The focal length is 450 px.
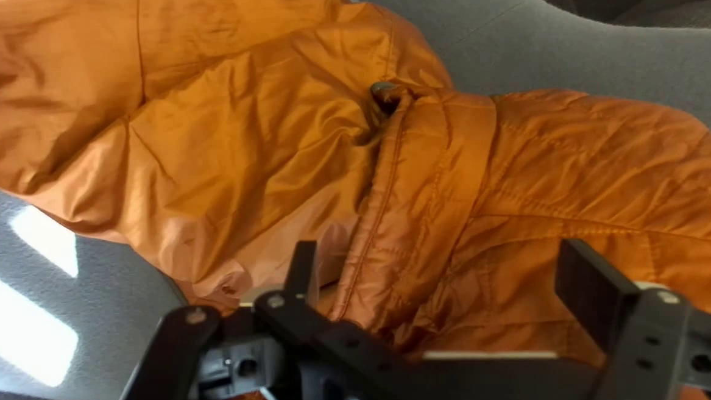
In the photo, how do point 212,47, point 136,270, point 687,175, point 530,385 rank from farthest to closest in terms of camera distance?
point 136,270 → point 212,47 → point 687,175 → point 530,385

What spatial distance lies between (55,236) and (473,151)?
0.307 metres

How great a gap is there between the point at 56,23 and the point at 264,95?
4.86 inches

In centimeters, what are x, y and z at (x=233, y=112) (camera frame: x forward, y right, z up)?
(29.1, -7.9, 5.7)

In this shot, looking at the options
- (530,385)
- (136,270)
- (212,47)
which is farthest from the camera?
(136,270)

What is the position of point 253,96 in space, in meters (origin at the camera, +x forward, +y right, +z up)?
(0.290, -0.066, 0.067)

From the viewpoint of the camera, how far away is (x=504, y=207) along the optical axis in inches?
10.91

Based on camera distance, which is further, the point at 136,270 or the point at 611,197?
the point at 136,270

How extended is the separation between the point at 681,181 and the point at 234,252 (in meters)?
0.267

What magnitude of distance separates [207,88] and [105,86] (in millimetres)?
59

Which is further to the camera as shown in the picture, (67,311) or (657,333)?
(67,311)

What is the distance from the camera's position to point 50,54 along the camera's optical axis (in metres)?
0.261

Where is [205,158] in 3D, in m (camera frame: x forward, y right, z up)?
(0.289, -0.097, 0.027)

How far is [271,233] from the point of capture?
11.64 inches

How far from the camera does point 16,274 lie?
1.074 feet

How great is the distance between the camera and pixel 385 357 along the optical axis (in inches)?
3.47

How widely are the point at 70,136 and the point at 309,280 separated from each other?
0.221 m

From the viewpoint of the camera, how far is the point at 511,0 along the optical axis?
439 millimetres

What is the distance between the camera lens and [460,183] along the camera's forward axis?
0.934 ft

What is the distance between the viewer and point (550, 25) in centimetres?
43.5

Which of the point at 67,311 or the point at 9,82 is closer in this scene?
the point at 9,82

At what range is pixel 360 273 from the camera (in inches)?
12.05

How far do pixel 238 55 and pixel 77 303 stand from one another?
23.2 cm
